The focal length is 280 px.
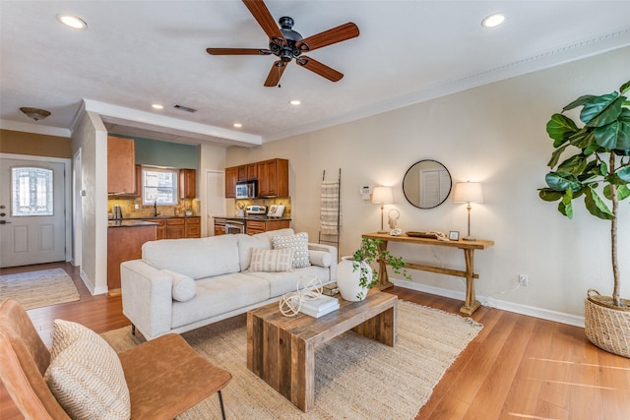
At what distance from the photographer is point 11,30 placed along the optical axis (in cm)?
245

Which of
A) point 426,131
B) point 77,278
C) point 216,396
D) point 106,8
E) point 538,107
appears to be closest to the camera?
point 216,396

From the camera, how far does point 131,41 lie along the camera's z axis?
104 inches

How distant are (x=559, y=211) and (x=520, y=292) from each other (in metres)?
1.01

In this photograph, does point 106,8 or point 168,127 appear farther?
point 168,127

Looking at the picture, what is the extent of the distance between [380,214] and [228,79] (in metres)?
2.82

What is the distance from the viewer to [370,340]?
8.39ft

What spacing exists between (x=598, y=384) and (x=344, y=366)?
1749 mm

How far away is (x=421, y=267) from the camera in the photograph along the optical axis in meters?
3.63

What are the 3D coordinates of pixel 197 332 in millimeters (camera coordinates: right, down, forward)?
(-1124, 1176, 2721)

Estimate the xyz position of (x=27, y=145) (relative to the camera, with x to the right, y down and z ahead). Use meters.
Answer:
(-5.43, -1.22, 5.37)

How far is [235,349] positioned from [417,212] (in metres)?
2.88

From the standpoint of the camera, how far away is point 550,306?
9.84 feet

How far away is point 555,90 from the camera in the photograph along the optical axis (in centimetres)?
295

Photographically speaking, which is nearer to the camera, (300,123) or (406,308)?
(406,308)

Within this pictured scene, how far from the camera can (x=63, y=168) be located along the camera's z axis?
18.9 feet

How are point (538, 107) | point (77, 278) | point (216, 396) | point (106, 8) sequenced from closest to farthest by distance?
point (216, 396) → point (106, 8) → point (538, 107) → point (77, 278)

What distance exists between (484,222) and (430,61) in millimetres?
1960

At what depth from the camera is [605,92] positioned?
2.70 m

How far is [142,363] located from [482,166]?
3743 mm

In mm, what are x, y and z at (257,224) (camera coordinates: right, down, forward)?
(-1196, 307, 5910)

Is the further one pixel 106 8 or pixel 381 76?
pixel 381 76

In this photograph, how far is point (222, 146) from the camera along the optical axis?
7.69 meters
